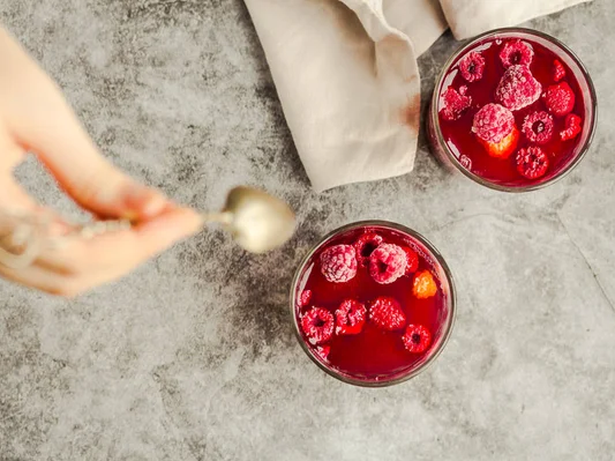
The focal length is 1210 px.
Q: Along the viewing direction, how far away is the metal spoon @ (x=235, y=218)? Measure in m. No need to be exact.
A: The camera is 0.61m from the metal spoon @ (x=235, y=218).
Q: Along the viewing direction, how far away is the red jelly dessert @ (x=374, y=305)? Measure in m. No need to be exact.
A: The camera is 0.56m from the red jelly dessert @ (x=374, y=305).
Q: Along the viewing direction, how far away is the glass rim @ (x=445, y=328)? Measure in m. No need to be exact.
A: The camera is 0.57m from the glass rim @ (x=445, y=328).
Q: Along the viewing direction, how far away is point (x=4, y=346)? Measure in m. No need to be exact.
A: The camera is 0.59m from point (x=4, y=346).
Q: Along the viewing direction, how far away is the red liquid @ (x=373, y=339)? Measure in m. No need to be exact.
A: The camera is 0.57m from the red liquid @ (x=373, y=339).
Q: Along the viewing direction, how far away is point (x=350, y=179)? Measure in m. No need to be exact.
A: The camera is 0.58m from point (x=350, y=179).
